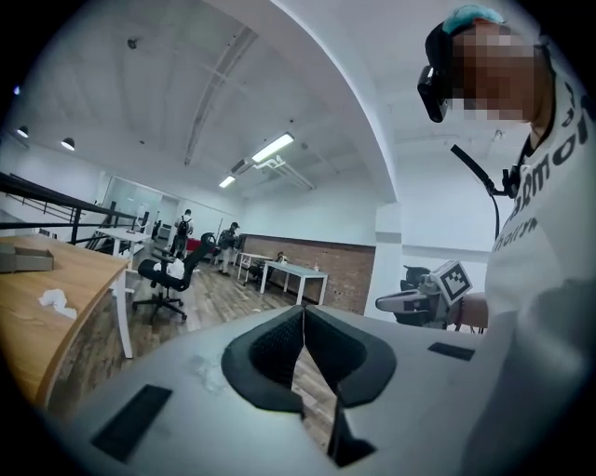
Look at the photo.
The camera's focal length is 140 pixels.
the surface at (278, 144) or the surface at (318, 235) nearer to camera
the surface at (278, 144)

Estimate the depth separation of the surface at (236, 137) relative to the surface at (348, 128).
1.75 metres

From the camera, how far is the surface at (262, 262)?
3.61 metres

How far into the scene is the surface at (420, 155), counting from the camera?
1.95 metres

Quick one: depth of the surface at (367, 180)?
2.63 metres

